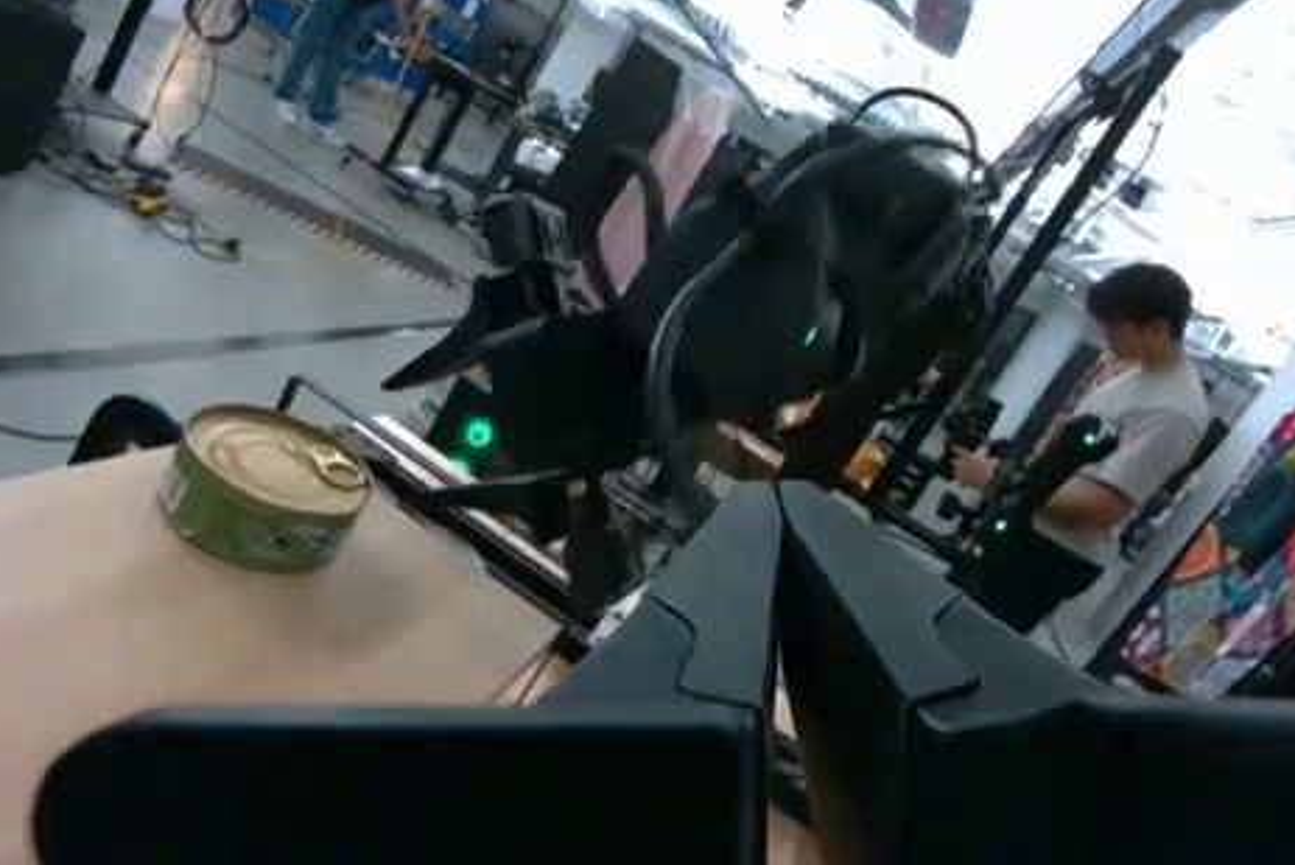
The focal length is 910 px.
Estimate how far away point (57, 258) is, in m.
2.746
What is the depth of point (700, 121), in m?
4.918
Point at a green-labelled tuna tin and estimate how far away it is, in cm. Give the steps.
Pixel: (267, 488)
Edges: (175, 451), (348, 529)
Span in the image = √((348 − 175)² + (529 − 451)²) = 190 px
Real span ≈ 8.0 cm
Distance from the camera = focal length × real span / span in the image = 910 × 8.0 / 190 = 38.3 cm
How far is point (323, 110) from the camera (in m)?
5.030
